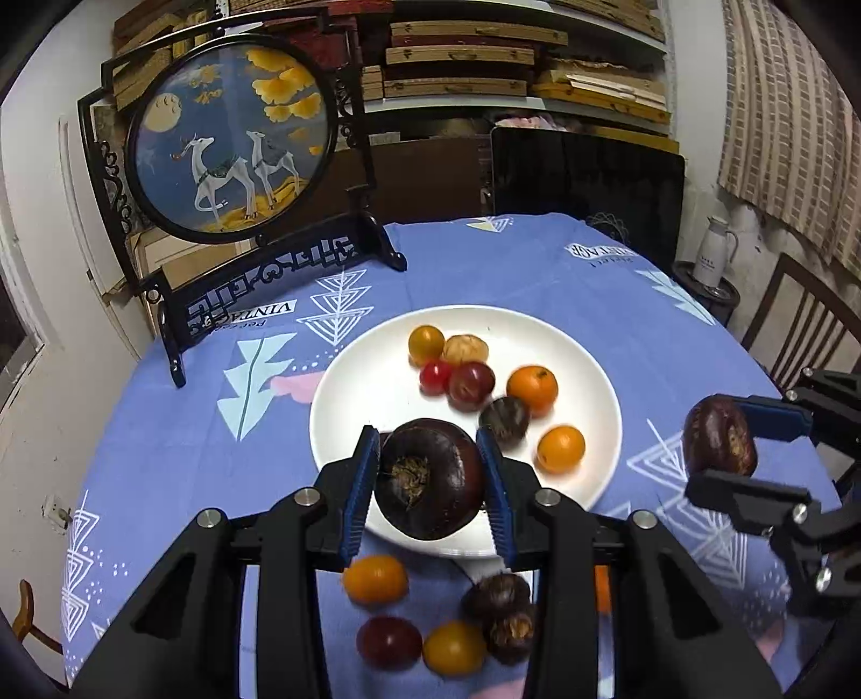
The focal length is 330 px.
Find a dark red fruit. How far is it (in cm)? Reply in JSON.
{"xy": [471, 384], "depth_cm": 26.3}
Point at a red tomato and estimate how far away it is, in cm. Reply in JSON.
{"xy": [435, 377], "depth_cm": 28.6}
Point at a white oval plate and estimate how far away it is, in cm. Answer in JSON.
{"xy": [369, 384], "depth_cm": 30.4}
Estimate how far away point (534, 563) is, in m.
0.062
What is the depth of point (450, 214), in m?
1.158
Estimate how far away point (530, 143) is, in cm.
95.2
